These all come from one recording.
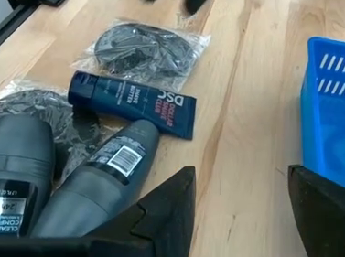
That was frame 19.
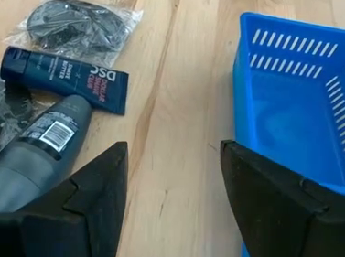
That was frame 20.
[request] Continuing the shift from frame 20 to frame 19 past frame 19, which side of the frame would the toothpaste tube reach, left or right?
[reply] Right.
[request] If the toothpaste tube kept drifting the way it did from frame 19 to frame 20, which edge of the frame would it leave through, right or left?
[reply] Left.
